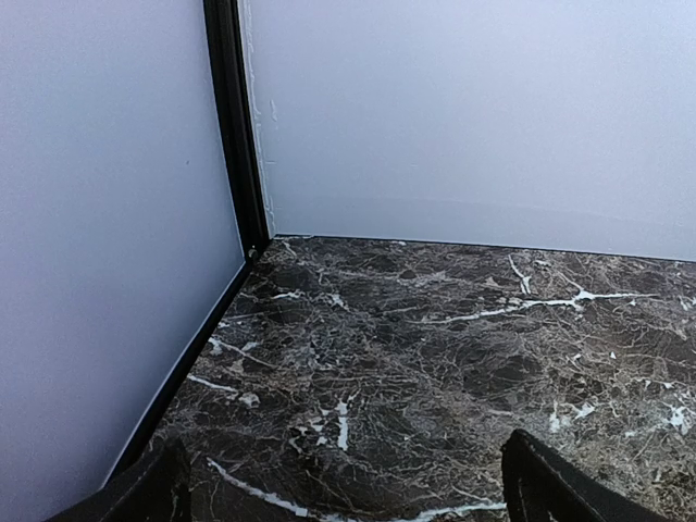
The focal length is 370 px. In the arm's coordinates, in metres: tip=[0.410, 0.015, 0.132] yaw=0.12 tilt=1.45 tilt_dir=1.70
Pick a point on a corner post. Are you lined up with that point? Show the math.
Corner post: at (234, 120)
Where the gripper would land if lowered vertically: below the image
Error right in the image ≈ -0.125 m
Error up in the image ≈ 0.381 m
Image right, in the arm's axes = (cos(yaw), sin(yaw)) = (cos(0.12), sin(0.12)) = (0.993, 0.120)
Image up, in the arm's axes = (-sin(yaw), cos(yaw)) = (-0.120, 0.993)
Move = error right × image right + error up × image up = -0.125 × (0.993, 0.120) + 0.381 × (-0.120, 0.993) = (-0.170, 0.363) m
Goal = tip + move = (0.410, 0.015) + (-0.170, 0.363) = (0.240, 0.378) m
Distance to move = √((-0.170)² + 0.363²) = 0.401 m
Lined up (within 0.02 m)? 0.401 ≥ 0.02, so no
